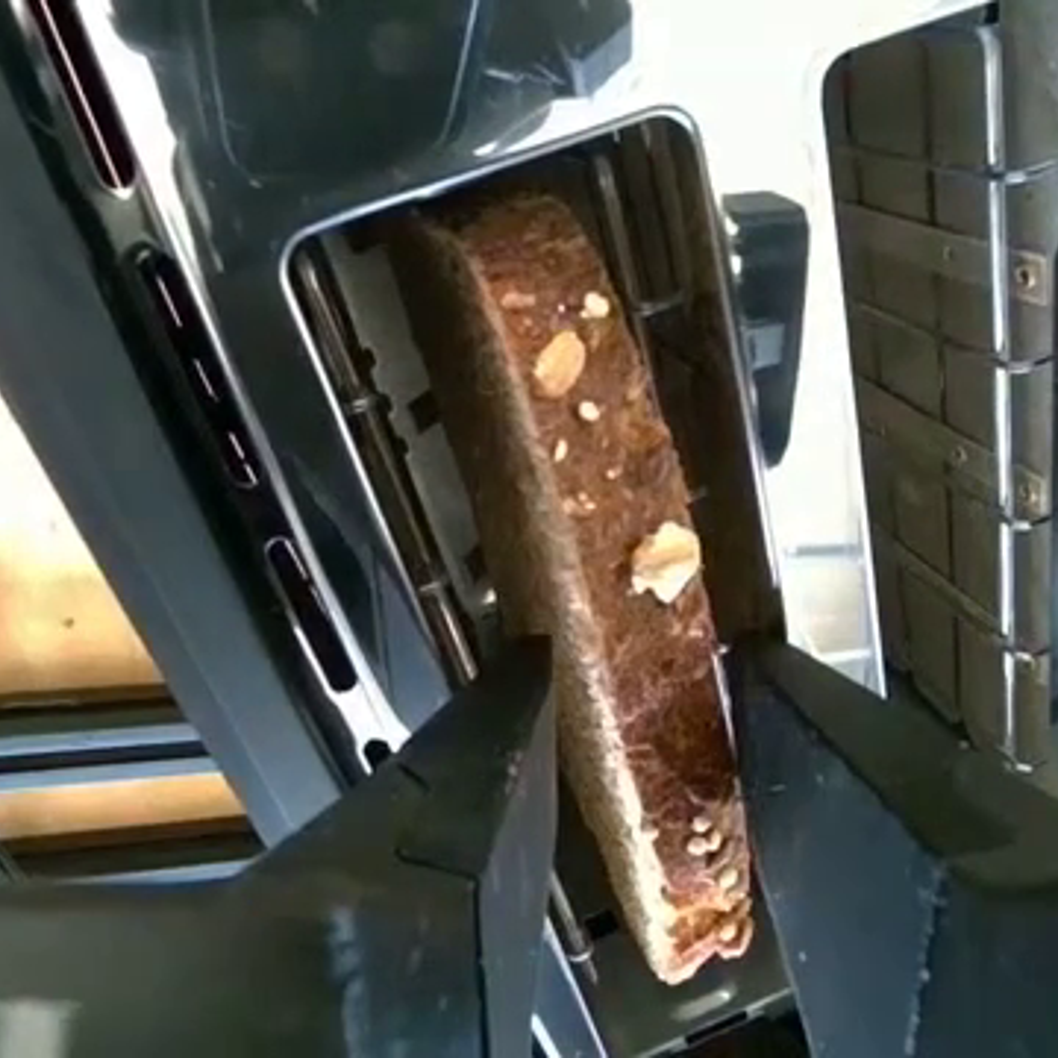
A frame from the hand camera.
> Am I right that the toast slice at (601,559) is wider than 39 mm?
no
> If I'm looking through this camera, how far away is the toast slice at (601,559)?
~8.9 cm
